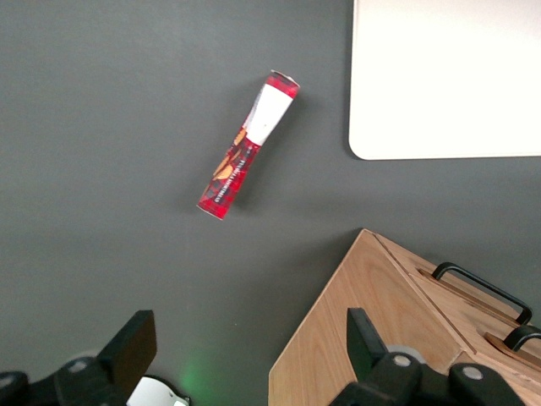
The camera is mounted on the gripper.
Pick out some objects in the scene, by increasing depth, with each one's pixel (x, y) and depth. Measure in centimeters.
1. wooden drawer box: [448, 320], 32.9 cm
2. red snack box: [274, 99], 41.6 cm
3. white rectangular tray: [431, 79], 50.3 cm

